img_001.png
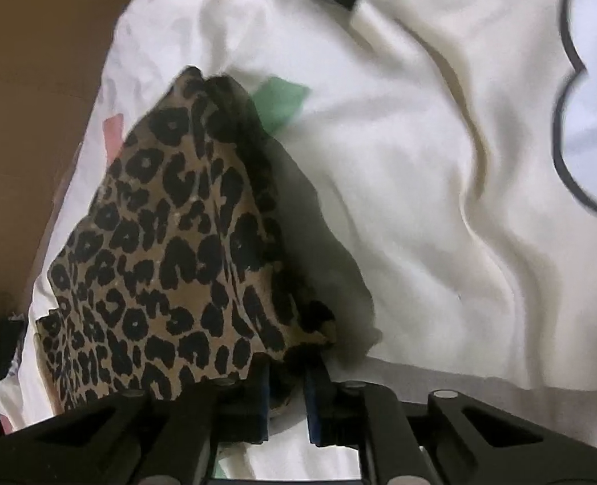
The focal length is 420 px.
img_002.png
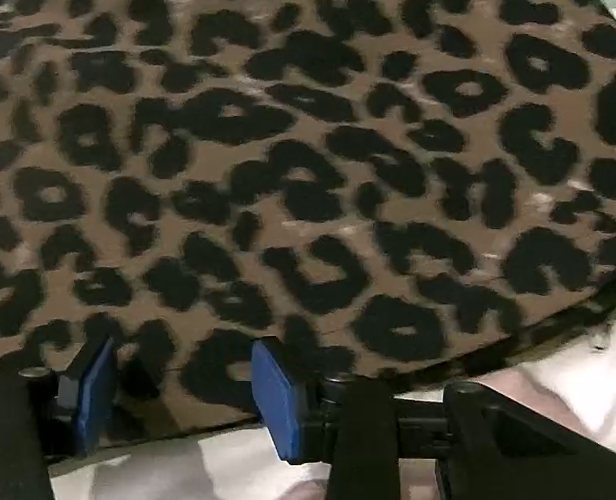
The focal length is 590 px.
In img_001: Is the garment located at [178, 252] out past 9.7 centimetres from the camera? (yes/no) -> yes
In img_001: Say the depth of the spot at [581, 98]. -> approx. 10.9 centimetres
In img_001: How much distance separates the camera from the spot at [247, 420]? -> approx. 8.8 centimetres
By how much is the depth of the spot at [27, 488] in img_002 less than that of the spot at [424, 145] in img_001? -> 9.1 centimetres
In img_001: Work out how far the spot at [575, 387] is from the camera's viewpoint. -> approx. 10.4 centimetres
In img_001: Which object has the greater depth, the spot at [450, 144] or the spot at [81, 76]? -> the spot at [81, 76]
